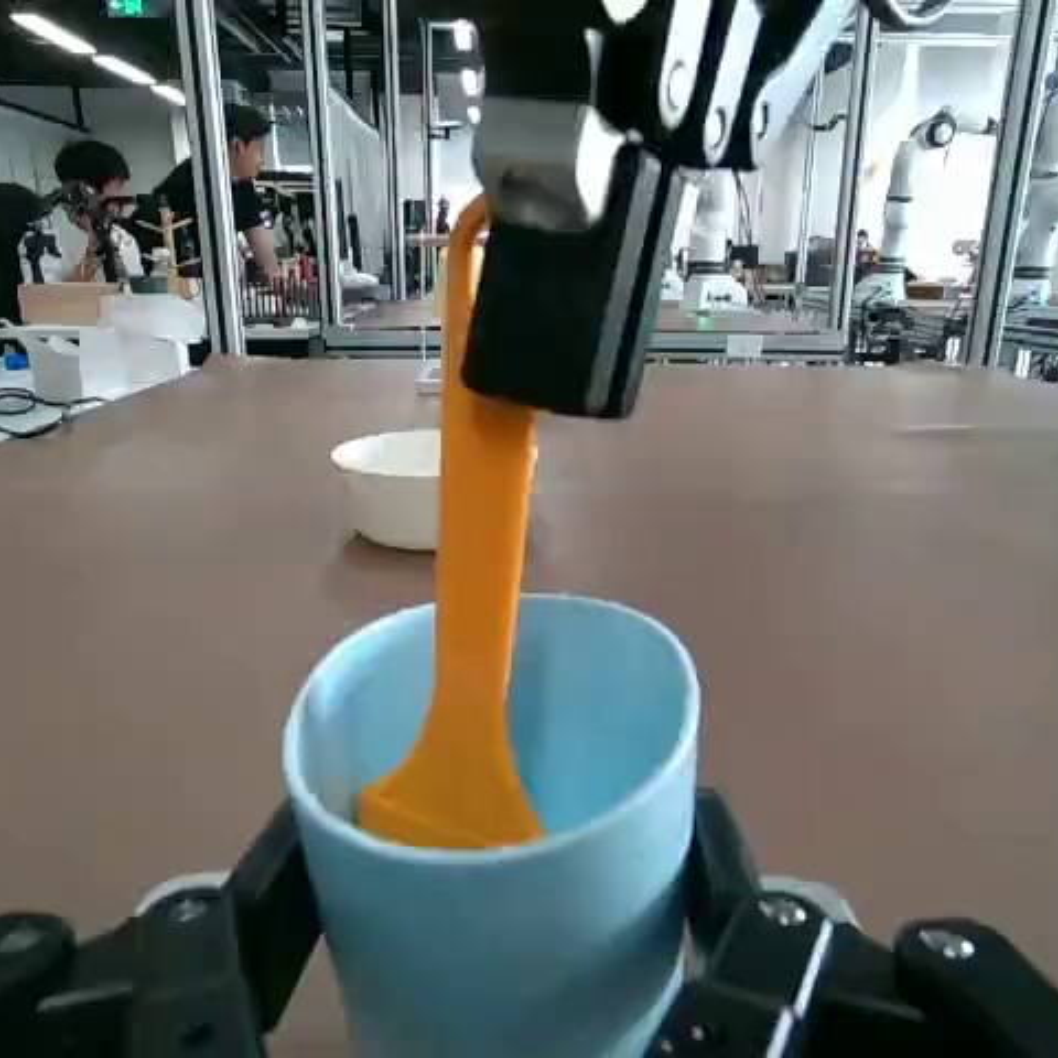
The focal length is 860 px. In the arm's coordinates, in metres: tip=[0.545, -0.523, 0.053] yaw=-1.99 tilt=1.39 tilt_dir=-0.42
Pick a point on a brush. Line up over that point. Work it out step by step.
Brush: pixel (466, 638)
Where the gripper would land: (519, 1056)
Error right in the image: about -0.005 m
Error up in the image: about -0.015 m (measured in the arm's xy plane; from this camera angle, the point appears above the landing spot)
Image right, in the arm's axes = (cos(yaw), sin(yaw)) = (cos(-1.99), sin(-1.99)) = (-0.407, -0.913)
Image up, in the arm's axes = (-sin(yaw), cos(yaw)) = (0.913, -0.407)
Move = error right * image right + error up * image up = -0.005 * (-0.407, -0.913) + (-0.015) * (0.913, -0.407) = (-0.012, 0.011) m
Goal = tip + move = (0.545, -0.523) + (-0.012, 0.011) = (0.533, -0.512) m
Length of the move = sqrt((-0.012)^2 + 0.011^2) = 0.016 m
Lined up already (within 0.02 m)? 0.016 < 0.02, so yes
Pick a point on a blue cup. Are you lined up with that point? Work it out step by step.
Blue cup: pixel (503, 880)
Where the gripper would land: (519, 1056)
Error right in the image: about 0.002 m
Error up in the image: about -0.047 m (measured in the arm's xy plane; from this camera angle, the point appears above the landing spot)
Image right, in the arm's axes = (cos(yaw), sin(yaw)) = (cos(-1.99), sin(-1.99)) = (-0.407, -0.913)
Image up, in the arm's axes = (-sin(yaw), cos(yaw)) = (0.913, -0.407)
Move = error right * image right + error up * image up = 0.002 * (-0.407, -0.913) + (-0.047) * (0.913, -0.407) = (-0.044, 0.017) m
Goal = tip + move = (0.545, -0.523) + (-0.044, 0.017) = (0.501, -0.506) m
Length of the move = sqrt((-0.044)^2 + 0.017^2) = 0.047 m
Lined up (within 0.02 m)? 0.047 >= 0.02, so no
